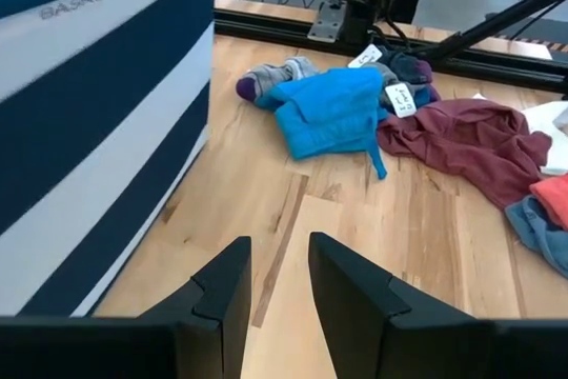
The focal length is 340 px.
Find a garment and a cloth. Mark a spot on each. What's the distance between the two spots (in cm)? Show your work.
Garment: pixel (328, 114), depth ≈ 43.1 cm
Cloth: pixel (466, 135), depth ≈ 42.8 cm
Difference across the image ≈ 17.7 cm
Depth difference = 43.1 - 42.8 = 0.3 cm
Total distance = sqrt(difference across the image^2 + depth difference^2) = sqrt(17.7^2 + 0.3^2) = 17.7 cm
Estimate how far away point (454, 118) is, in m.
0.433
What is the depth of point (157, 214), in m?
0.344
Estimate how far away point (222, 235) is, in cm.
36.4
